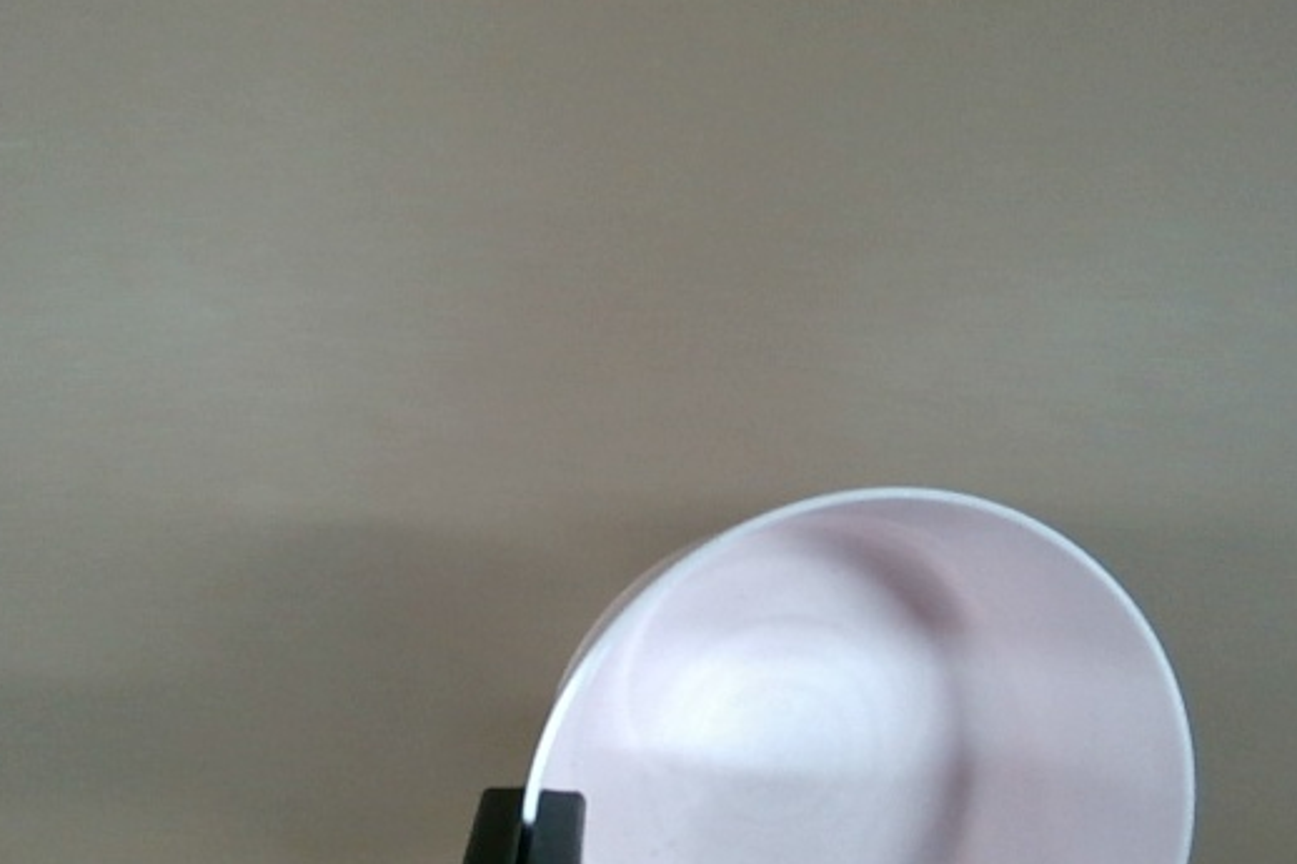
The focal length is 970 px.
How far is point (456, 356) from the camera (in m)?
0.317
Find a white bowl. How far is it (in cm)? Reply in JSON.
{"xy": [875, 727], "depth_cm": 20.0}
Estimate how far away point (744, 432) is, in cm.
32.6
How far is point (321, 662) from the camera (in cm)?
32.2
